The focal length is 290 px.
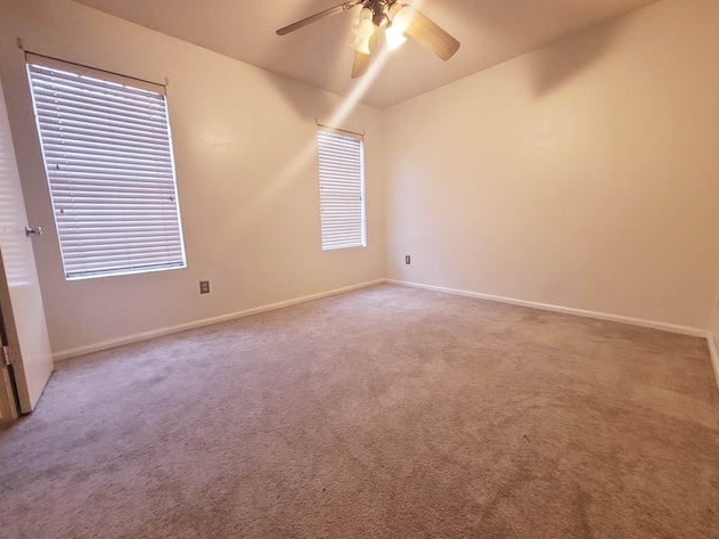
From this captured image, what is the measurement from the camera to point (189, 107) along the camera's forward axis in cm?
254

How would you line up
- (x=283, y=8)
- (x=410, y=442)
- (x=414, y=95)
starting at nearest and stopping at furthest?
1. (x=410, y=442)
2. (x=283, y=8)
3. (x=414, y=95)

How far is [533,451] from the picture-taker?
3.88 ft

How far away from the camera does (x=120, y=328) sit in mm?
2344

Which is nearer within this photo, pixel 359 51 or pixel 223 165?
pixel 359 51

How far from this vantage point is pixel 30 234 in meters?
1.80

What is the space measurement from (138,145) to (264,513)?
2.71 m

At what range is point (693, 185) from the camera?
218 cm

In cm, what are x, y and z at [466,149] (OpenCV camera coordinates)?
(124, -138, 337)

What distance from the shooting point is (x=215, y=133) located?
107 inches

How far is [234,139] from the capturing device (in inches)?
111

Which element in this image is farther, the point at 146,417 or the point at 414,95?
the point at 414,95

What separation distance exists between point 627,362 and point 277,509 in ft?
7.25

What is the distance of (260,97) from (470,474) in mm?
3438

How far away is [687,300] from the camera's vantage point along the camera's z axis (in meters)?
2.27

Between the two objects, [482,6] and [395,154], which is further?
[395,154]

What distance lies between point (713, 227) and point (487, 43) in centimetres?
230

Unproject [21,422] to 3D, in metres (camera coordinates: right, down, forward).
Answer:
(-1.68, 0.76, 1.44)

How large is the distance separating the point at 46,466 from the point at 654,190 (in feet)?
13.3

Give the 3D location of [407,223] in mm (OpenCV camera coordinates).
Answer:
(667, -637, 4068)

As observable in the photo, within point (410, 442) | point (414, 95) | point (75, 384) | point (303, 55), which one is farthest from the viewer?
point (414, 95)

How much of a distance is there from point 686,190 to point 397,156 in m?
2.87

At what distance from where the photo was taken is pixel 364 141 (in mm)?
3952
